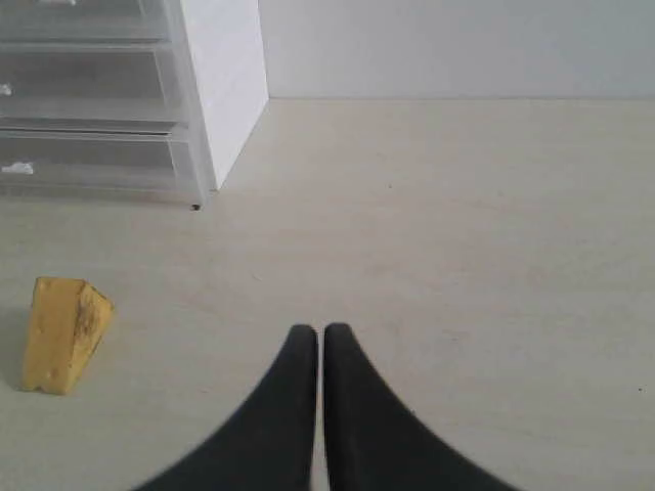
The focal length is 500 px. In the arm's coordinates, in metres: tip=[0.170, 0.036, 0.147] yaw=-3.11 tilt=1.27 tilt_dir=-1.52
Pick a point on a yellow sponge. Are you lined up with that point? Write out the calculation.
Yellow sponge: pixel (64, 333)
Where the gripper would land, going straight down: below the image
Gap right in the image: about -0.170 m
Gap up in the image: about 0.136 m
Image right, in the arm's axes = (cos(yaw), sin(yaw)) = (cos(-3.11), sin(-3.11)) = (-1.000, -0.032)
Image up, in the arm's axes = (-sin(yaw), cos(yaw)) = (0.032, -1.000)
Move = gap right * image right + gap up * image up = -0.170 * (-1.000, -0.032) + 0.136 * (0.032, -1.000) = (0.174, -0.131) m
New position = tip + move = (0.170, 0.036) + (0.174, -0.131) = (0.344, -0.095) m
Distance to move = sqrt(0.174^2 + (-0.131)^2) = 0.218 m
Lined up (within 0.02 m)? 0.218 >= 0.02, so no
